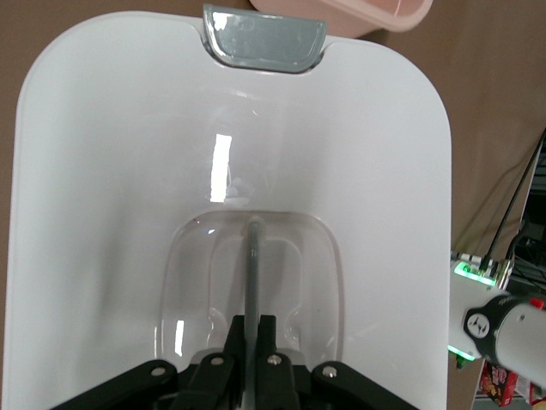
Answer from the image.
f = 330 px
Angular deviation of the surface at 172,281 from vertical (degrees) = 77
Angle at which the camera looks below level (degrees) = 65
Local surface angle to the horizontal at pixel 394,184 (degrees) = 33
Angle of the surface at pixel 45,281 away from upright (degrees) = 74
